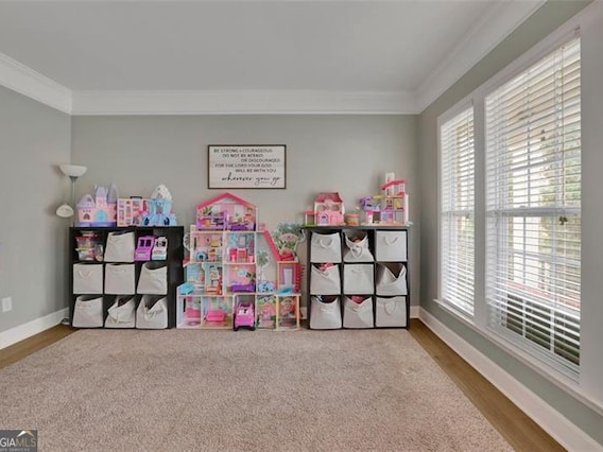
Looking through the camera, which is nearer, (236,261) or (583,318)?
(583,318)

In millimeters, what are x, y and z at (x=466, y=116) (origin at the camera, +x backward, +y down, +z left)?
(-2477, -885, -1331)

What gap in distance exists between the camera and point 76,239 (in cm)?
325

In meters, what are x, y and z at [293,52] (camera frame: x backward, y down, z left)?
(-2.55, -1.41, 0.06)

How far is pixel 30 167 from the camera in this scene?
2.99 meters

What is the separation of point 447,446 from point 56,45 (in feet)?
12.3

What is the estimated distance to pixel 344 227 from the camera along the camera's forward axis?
3.09m

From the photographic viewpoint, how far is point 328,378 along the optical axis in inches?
84.5

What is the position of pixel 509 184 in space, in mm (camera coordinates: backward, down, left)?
(-1949, -267, -1323)

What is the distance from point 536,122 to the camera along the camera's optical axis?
5.61ft

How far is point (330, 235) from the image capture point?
10.1 feet

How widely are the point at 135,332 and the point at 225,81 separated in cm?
261

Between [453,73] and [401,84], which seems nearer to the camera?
[453,73]

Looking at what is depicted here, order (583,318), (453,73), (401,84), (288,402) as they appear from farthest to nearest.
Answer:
(401,84) > (453,73) > (288,402) > (583,318)

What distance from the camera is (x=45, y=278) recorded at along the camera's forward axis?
10.5 ft

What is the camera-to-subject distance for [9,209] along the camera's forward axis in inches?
110

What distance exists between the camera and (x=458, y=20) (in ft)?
6.98

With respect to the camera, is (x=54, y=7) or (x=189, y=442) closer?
(x=189, y=442)

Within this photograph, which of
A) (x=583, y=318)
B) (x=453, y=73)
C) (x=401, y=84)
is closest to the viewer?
(x=583, y=318)

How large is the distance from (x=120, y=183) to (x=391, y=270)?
309 centimetres

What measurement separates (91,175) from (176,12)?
2.23 meters

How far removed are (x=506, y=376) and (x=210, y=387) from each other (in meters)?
1.88

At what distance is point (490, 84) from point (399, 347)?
6.93ft
